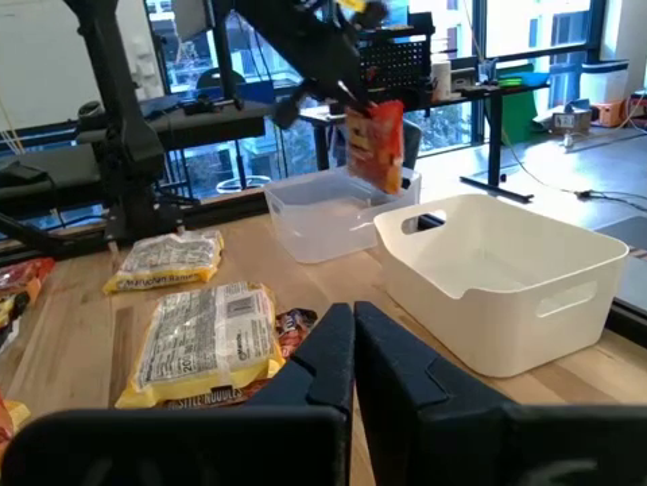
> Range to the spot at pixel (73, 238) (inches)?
27.3 inches.
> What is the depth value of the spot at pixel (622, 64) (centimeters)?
459.3 centimeters.
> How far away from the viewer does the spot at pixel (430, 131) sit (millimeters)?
4418 millimeters.
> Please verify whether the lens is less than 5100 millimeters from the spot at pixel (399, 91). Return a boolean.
True
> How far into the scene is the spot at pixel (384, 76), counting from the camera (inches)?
96.3 inches.
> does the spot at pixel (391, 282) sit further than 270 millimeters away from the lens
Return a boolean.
True
